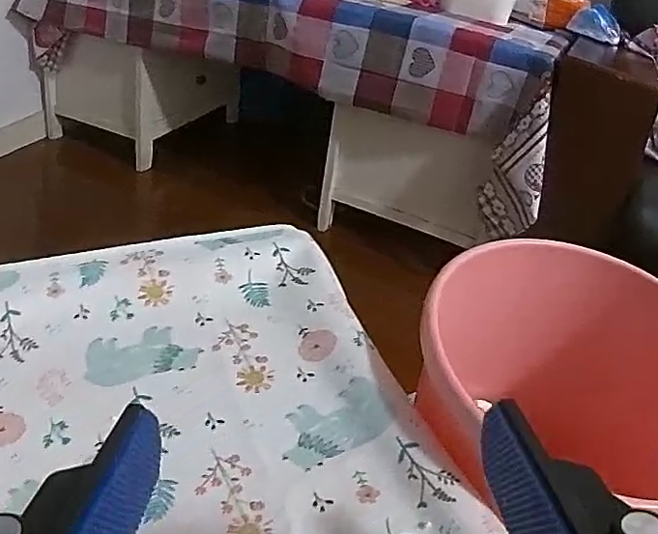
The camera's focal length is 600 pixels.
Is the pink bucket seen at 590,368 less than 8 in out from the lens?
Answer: No.
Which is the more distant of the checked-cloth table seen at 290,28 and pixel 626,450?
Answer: The checked-cloth table seen at 290,28.
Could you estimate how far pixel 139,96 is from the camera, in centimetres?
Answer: 137.8 cm.
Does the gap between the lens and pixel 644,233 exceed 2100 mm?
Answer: No.
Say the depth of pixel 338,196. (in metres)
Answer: 1.325 m.
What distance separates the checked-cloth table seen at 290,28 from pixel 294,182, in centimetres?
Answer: 51.5 cm.
